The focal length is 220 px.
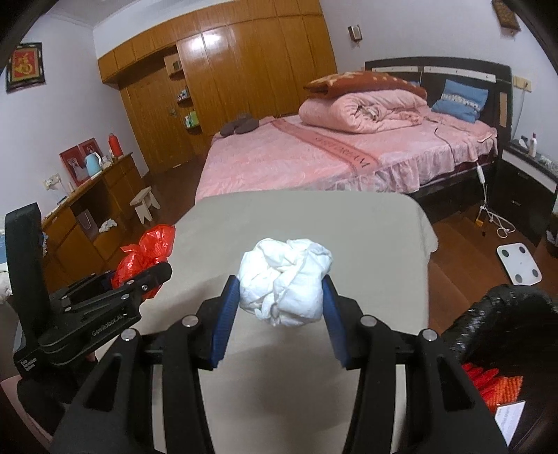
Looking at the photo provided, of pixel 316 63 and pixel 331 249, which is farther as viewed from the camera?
pixel 316 63

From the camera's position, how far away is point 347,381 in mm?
173

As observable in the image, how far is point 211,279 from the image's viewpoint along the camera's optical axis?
1.113 ft

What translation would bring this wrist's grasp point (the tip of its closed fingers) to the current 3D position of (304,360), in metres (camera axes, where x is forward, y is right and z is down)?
(0.076, 0.027, 0.109)

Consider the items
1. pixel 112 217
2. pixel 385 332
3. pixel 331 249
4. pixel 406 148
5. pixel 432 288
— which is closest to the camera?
pixel 385 332

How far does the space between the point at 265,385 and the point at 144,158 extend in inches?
162.88

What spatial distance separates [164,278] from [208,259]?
0.709 ft

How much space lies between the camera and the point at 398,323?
0.209 metres

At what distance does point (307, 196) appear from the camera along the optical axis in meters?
0.474

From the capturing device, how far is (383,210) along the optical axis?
1.250ft

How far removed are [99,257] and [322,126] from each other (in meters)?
1.875

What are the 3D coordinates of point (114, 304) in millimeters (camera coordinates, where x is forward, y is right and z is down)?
(98, -104, 47)

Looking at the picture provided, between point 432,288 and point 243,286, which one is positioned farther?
point 432,288

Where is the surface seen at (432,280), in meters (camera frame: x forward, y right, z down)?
(0.728, 0.654, 0.218)

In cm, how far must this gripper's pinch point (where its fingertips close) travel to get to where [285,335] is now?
14.1

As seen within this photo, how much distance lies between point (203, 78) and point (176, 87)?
1.680ft

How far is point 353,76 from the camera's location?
0.876 meters

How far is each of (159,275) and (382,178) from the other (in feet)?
2.720

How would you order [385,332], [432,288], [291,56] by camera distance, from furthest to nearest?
[291,56] > [432,288] > [385,332]

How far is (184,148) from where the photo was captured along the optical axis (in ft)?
10.751

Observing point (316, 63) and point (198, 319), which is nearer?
point (198, 319)

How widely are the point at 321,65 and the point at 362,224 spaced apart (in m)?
3.405

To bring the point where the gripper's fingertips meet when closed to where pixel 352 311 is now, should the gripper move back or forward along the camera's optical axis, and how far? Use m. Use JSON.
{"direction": "back", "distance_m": 0.045}

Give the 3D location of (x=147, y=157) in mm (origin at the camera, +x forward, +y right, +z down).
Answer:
(3186, -2397, -1304)

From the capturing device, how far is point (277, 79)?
8.553 feet

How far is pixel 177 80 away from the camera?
240.5 cm

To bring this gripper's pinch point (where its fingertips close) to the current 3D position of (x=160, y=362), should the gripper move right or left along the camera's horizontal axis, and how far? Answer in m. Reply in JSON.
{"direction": "left", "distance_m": 0.046}
